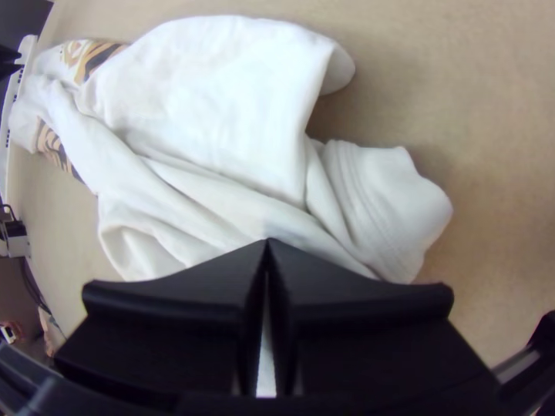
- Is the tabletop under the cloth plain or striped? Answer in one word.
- Plain
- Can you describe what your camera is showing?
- My dark gripper is over a rumpled piece of white clothing with a printed design, lying on a tan surface.
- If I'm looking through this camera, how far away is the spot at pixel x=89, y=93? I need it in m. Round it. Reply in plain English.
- Somewhere near 0.15 m.
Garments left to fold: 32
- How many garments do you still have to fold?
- I still have 32 garments left to fold.
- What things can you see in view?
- I can see a crumpled white garment, a tan surface, black gripper fingers and some equipment and cables at the left edge.
